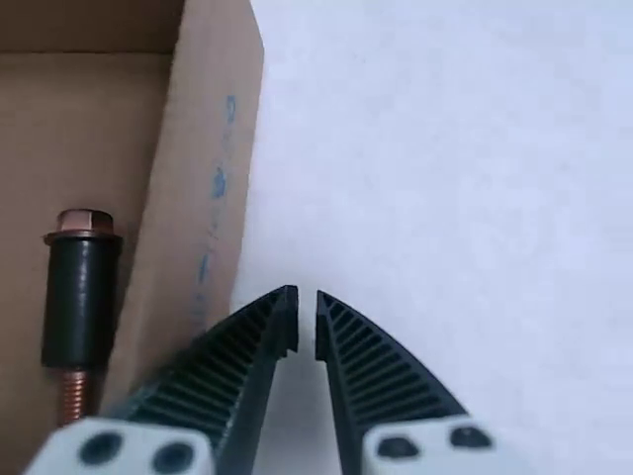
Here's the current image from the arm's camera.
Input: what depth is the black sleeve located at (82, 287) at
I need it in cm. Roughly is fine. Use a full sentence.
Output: In this image, the depth of the black sleeve located at (82, 287) is roughly 13 cm.
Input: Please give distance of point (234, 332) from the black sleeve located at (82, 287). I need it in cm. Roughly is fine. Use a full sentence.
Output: Point (234, 332) and the black sleeve located at (82, 287) sit about 6 cm from each other.
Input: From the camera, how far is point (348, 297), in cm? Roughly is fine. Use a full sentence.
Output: The distance between the camera and point (348, 297) comes out to 15 cm.
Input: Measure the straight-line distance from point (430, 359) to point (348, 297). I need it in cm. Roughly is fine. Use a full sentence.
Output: The straight-line distance between point (430, 359) and point (348, 297) is 3 cm.
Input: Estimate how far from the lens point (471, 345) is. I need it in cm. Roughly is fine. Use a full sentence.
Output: The distance between the camera and point (471, 345) comes out to 14 cm.
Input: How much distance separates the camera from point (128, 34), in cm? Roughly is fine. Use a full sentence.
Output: The estimated depth of point (128, 34) from the camera is 16 cm.
